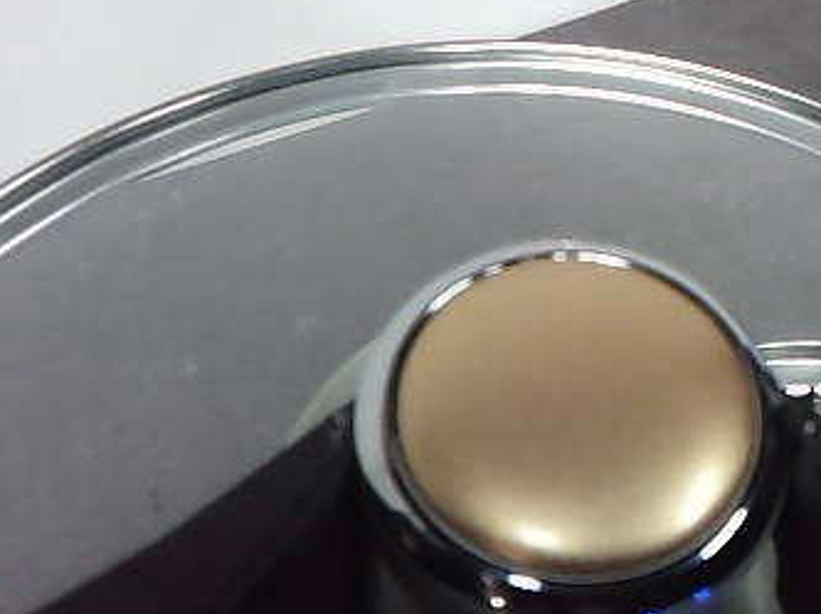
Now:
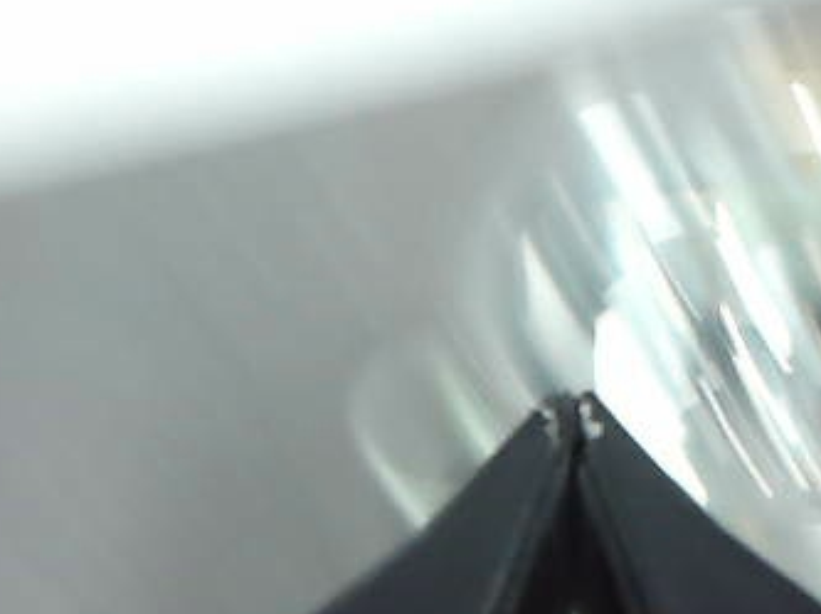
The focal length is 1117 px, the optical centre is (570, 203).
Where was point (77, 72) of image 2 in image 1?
out of view
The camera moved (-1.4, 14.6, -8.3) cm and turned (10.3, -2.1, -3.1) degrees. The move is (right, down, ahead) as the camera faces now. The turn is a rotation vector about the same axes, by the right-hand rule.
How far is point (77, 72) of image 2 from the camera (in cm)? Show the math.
Match in image 1: out of view, so can't triangulate
Estimated depth ≈ 78.8 cm
